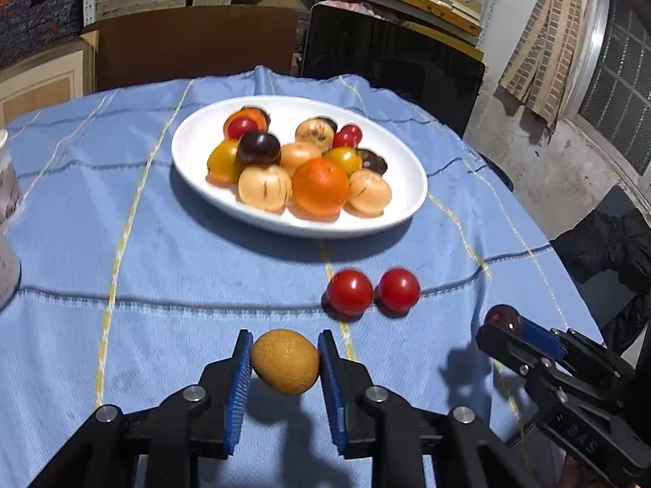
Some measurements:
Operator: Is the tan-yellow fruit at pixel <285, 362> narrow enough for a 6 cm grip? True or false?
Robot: true
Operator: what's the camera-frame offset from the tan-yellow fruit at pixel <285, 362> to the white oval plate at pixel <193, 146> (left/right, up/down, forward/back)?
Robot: left 9.0 cm, up 15.6 cm and forward 16.0 cm
